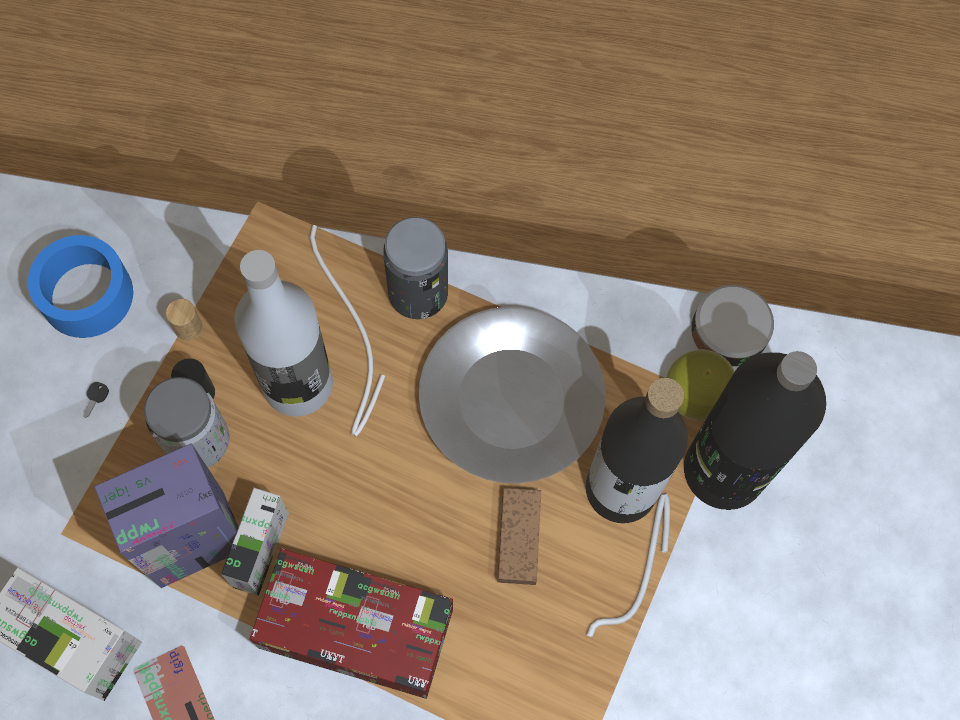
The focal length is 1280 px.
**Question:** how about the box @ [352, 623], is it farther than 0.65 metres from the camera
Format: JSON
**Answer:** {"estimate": true}

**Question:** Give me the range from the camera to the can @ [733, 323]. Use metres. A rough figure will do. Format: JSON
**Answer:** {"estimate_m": 1.4}

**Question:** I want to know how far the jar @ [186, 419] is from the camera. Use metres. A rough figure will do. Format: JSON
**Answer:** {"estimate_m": 1.2}

